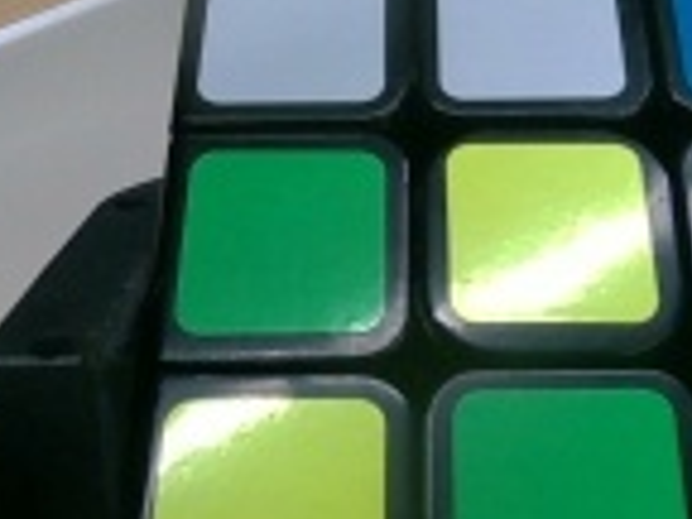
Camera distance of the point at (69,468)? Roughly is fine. ~7 centimetres.
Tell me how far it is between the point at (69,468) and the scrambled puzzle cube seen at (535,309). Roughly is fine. ~3 centimetres.
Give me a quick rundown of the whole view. It's a slightly blurry close-up of a puzzle cube with coloured stickers, filling most of the frame and running off the edges. A dark angular part sits against the left side at the bottom. Behind it is a pale grey surface, with a bit of tan in the top left corner.
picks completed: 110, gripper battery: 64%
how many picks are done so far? 110 picks
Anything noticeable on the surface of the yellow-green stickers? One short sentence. They have bright white streaks of glare across them.
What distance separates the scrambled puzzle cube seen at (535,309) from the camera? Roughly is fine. ~8 centimetres.
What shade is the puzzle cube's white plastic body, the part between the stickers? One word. Black
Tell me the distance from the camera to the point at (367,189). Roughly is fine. ~8 centimetres.
